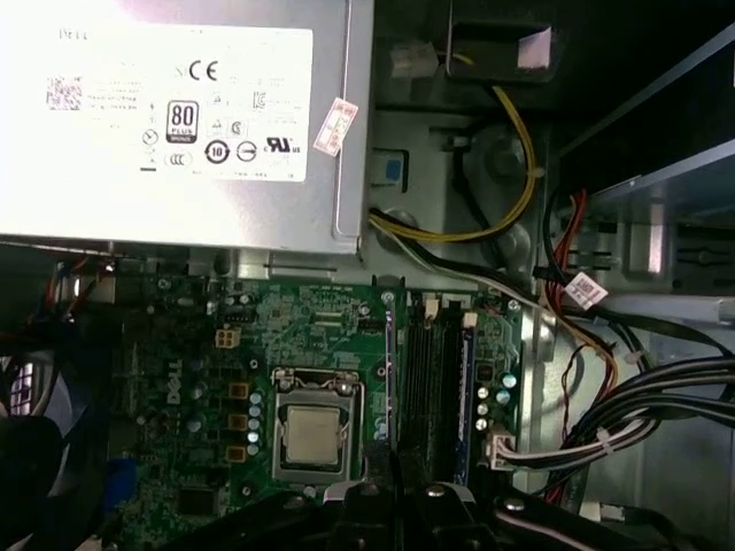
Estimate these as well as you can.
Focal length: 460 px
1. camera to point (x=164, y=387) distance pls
26.7 centimetres, roughly.
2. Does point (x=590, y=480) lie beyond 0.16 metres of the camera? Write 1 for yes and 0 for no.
1
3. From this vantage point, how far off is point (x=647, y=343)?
About 25.9 centimetres from the camera.
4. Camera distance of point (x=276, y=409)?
Depth: 26.0 centimetres.
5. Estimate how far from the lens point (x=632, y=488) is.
About 27.8 centimetres.
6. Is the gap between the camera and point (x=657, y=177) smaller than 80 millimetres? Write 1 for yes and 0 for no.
0
